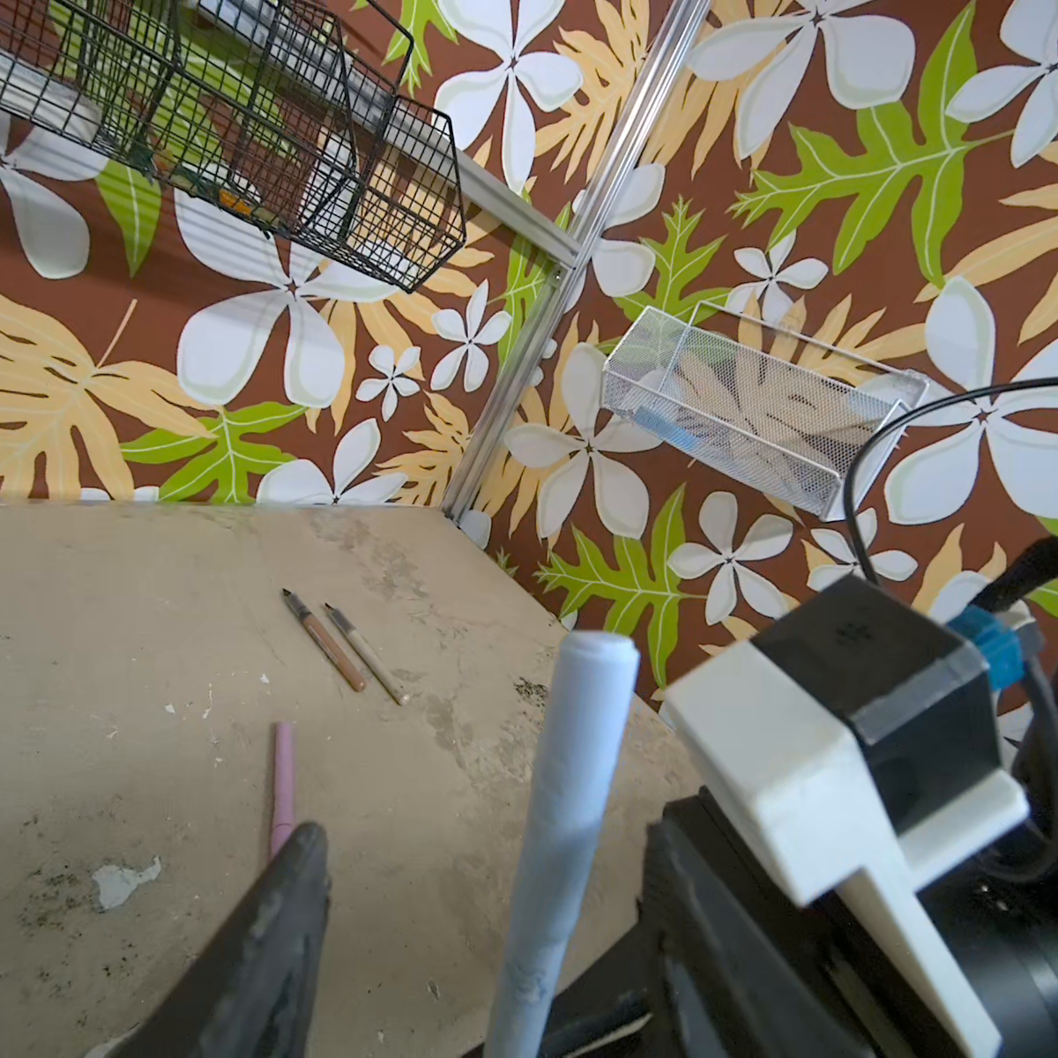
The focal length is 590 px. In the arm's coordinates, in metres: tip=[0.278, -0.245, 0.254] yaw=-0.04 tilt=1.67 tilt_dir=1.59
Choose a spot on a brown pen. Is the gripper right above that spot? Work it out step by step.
Brown pen: pixel (309, 622)
Where the gripper would land: (479, 866)
Error right in the image ≈ -0.057 m
Error up in the image ≈ 0.384 m
Image right, in the arm's axes = (cos(yaw), sin(yaw)) = (cos(-0.04), sin(-0.04)) = (0.999, -0.040)
Image up, in the arm's axes = (-sin(yaw), cos(yaw)) = (0.040, 0.999)
Move = error right · image right + error up · image up = -0.057 · (0.999, -0.040) + 0.384 · (0.040, 0.999) = (-0.042, 0.386) m
New position = tip + move = (0.278, -0.245) + (-0.042, 0.386) = (0.236, 0.141) m
Distance to move = √((-0.042)² + 0.386²) = 0.388 m
Lined up (within 0.02 m)? 0.388 ≥ 0.02, so no
